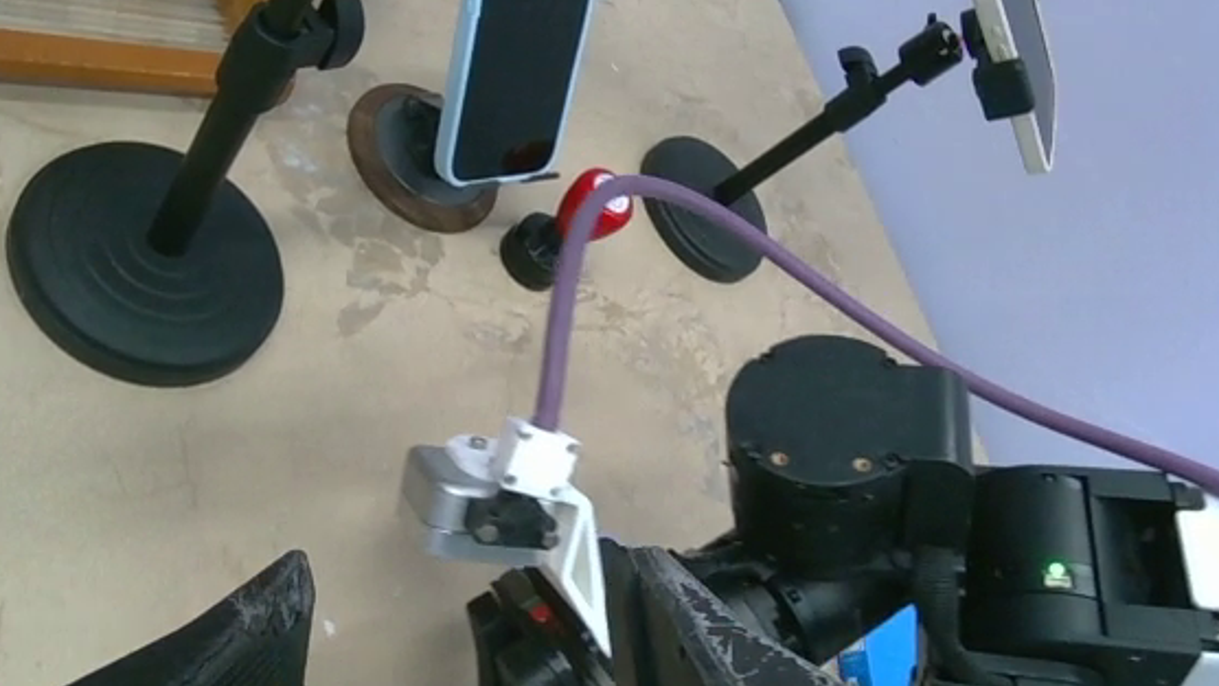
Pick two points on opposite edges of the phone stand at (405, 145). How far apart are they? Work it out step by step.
Real size ≈ 9.1 cm
Endpoints: (370, 90), (459, 231)
Apparent size = sqrt((459 - 370)^2 + (231 - 90)^2) = 167 px
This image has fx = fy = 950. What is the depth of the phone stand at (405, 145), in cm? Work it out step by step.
Distance = focal length * real size / apparent size = 950 * 9.1 / 167 = 51.8 cm
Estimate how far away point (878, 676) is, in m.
0.567
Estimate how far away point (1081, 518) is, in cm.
29.4
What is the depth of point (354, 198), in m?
0.488
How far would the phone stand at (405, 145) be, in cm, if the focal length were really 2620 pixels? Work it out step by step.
Distance = focal length * real size / apparent size = 2620 * 9.1 / 167 = 142.8 cm
